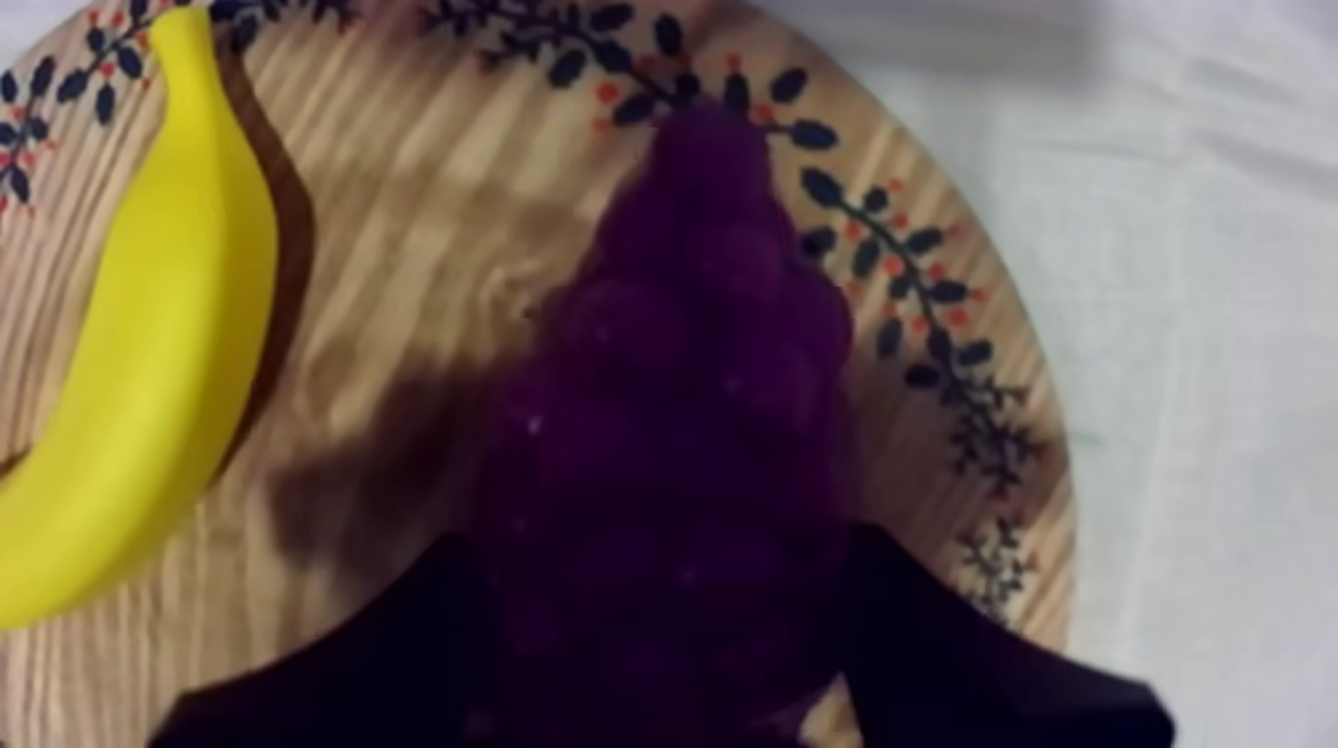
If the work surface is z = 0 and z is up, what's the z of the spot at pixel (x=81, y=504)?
35 mm
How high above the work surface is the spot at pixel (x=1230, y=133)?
0 mm
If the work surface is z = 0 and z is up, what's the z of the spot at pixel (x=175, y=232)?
28 mm
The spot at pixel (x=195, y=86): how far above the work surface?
18 mm
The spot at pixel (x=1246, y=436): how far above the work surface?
0 mm
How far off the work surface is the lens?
137 mm
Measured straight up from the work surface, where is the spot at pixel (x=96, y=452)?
34 mm
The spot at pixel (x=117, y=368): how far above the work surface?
33 mm
